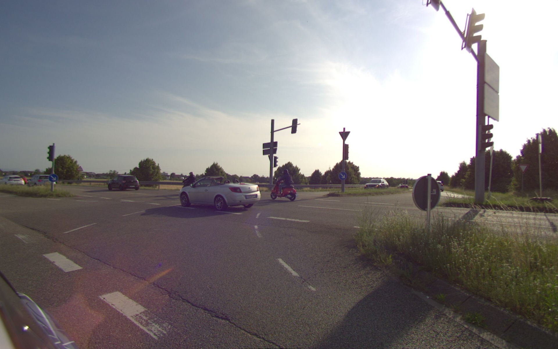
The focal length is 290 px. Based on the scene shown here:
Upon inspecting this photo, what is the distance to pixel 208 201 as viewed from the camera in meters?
12.2

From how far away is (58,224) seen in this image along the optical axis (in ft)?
29.5

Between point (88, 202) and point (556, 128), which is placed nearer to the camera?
point (88, 202)

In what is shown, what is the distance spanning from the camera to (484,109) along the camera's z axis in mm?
12741

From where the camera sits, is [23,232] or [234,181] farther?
[234,181]

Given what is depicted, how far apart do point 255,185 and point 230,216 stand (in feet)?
4.82

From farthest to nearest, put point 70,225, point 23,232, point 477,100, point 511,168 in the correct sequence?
point 511,168 → point 477,100 → point 70,225 → point 23,232

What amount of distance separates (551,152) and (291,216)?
3813 cm

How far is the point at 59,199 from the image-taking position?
18539mm

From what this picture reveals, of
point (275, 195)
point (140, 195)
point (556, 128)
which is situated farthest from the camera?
point (556, 128)

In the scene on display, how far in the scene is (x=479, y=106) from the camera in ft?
42.8

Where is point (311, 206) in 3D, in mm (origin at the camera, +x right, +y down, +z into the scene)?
(1718, 1482, 13467)

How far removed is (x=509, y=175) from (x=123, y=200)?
55.4 metres

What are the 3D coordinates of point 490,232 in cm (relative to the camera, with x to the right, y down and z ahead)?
(355, 95, 476)

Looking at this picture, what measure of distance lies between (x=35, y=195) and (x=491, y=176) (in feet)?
192

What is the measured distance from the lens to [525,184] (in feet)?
110

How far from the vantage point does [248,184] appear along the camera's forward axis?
39.0 ft

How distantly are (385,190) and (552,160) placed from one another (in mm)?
22561

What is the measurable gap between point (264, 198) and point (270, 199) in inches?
10.0

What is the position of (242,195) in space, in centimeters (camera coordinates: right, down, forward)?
(-122, 82, 1096)

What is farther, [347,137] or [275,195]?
[347,137]

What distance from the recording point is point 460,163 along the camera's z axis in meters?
64.1

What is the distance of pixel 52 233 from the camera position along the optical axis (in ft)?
24.9
